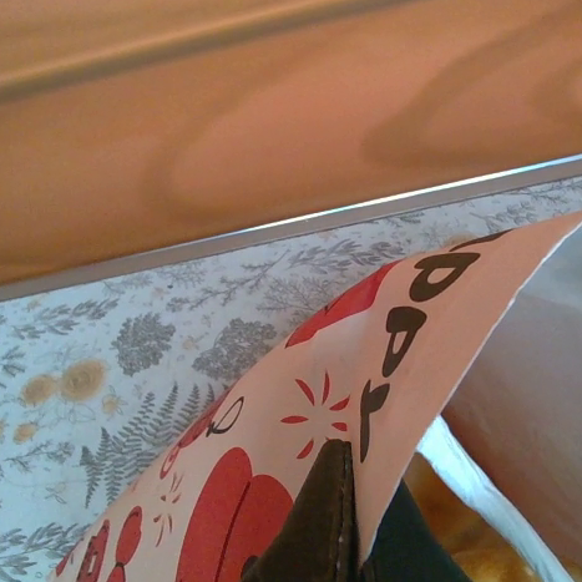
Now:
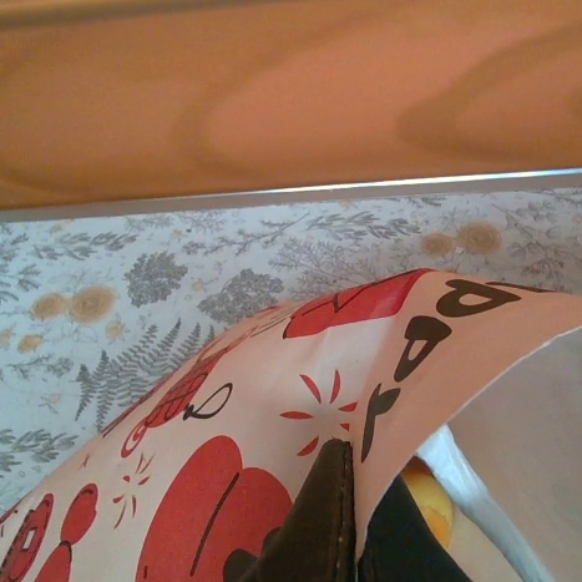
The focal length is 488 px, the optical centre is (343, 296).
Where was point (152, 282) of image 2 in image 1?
[142, 347]
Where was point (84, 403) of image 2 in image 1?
[91, 487]
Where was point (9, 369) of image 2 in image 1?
[8, 463]
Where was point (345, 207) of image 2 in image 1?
[325, 238]
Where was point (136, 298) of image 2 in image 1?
[128, 367]
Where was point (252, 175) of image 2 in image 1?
[225, 218]
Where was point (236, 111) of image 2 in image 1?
[198, 159]
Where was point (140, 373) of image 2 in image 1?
[144, 446]
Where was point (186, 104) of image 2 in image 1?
[146, 160]
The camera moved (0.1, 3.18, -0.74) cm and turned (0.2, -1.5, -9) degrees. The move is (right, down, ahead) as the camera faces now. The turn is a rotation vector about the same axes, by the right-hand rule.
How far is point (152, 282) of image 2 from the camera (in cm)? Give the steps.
Same point in image 1: (142, 347)
Lens distortion: small
With the camera's turn undone = (142, 347) rotated by (-0.2, 1.5, 9) degrees = (151, 317)
Parallax in y = 317 − 282 = 35 px
Pixels from centre = 317 − 296 = 21 px
Depth = (focal length × move down − pixels from centre × move ahead) ÷ parallax = (488 × 3.18 − 21 × (-0.74)) ÷ 35 = (1551.84 − (-15.54)) ÷ 35 = 1567.38 ÷ 35 = 44.8 cm
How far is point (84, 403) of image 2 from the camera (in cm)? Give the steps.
Same point in image 1: (91, 487)
Lens distortion: small
With the camera's turn undone = (91, 487) rotated by (-0.2, 1.5, 9) degrees = (80, 446)
Parallax in y = 446 − 403 = 43 px
Pixels from centre = 446 − 296 = 150 px
Depth = (focal length × move down − pixels from centre × move ahead) ÷ parallax = (488 × 3.18 − 150 × (-0.74)) ÷ 43 = (1551.84 − (-111)) ÷ 43 = 1662.84 ÷ 43 = 38.7 cm
